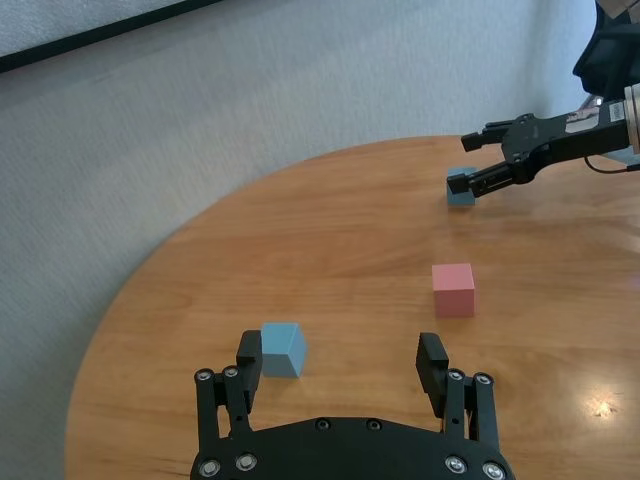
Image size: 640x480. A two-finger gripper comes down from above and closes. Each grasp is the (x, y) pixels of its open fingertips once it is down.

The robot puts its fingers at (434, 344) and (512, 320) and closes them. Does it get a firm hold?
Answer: No

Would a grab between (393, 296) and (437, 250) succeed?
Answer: No

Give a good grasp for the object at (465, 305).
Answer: [[420, 297], [487, 296]]

